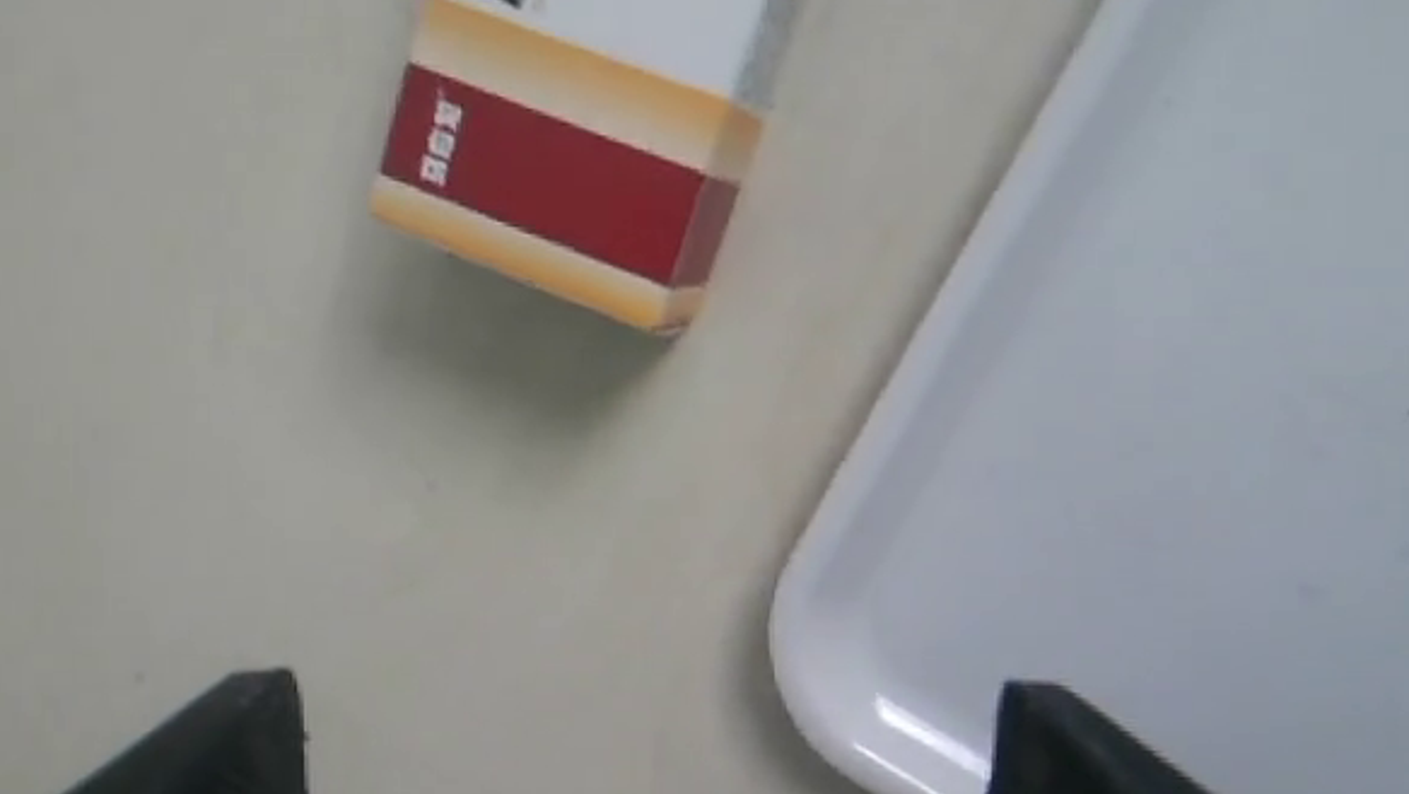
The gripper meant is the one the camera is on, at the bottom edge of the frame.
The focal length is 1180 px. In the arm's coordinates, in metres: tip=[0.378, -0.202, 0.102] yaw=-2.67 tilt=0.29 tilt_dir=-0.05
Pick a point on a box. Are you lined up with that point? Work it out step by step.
Box: pixel (585, 100)
Spot straight below the gripper: (807, 478)
Offset right in the picture ≈ -0.038 m
Offset up in the picture ≈ 0.071 m
Picture right, in the arm's axes = (cos(yaw), sin(yaw)) = (cos(-2.67), sin(-2.67)) = (-0.891, -0.454)
Picture up, in the arm's axes = (-sin(yaw), cos(yaw)) = (0.454, -0.891)
Move = offset right × picture right + offset up × picture up = -0.038 × (-0.891, -0.454) + 0.071 × (0.454, -0.891) = (0.066, -0.046) m
Goal = tip + move = (0.378, -0.202) + (0.066, -0.046) = (0.444, -0.248) m
Length of the move = √(0.066² + (-0.046)²) = 0.080 m
Lined up (within 0.02 m)? 0.080 ≥ 0.02, so no
